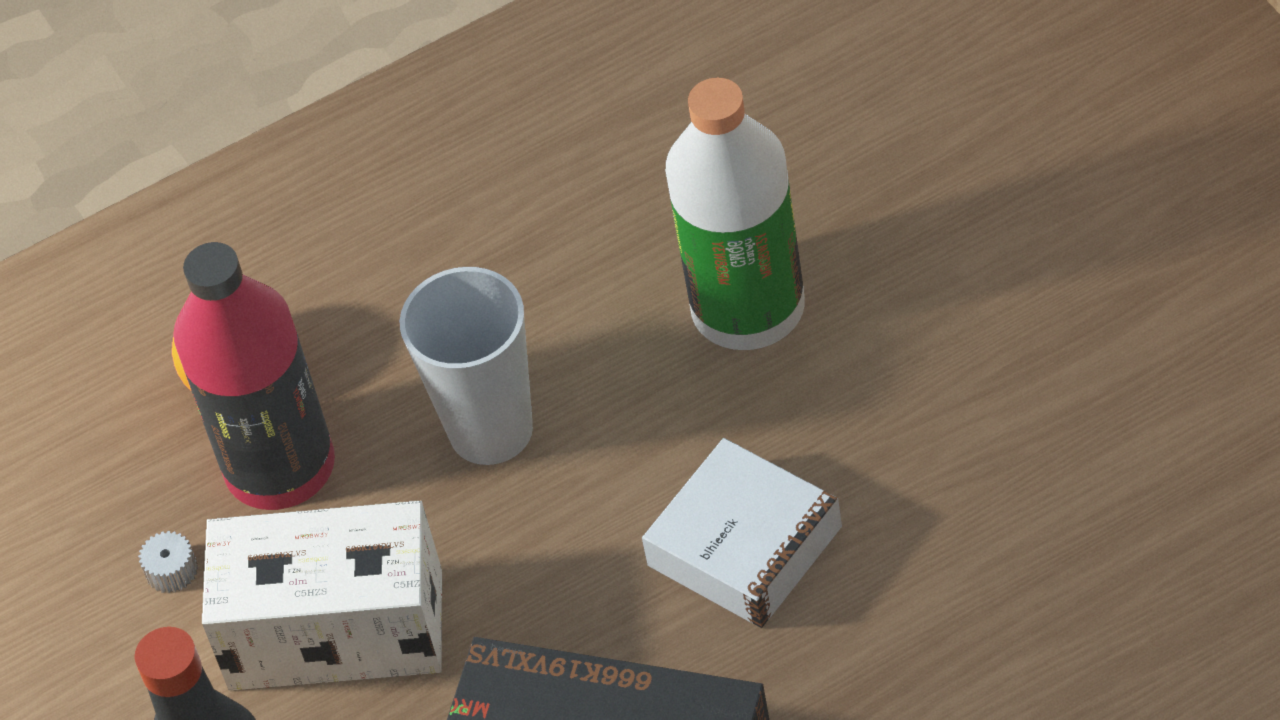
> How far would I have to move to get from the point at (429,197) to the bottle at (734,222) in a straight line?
0.26 m
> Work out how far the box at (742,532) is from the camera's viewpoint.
2.12 m
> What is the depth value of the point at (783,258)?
2.18 m
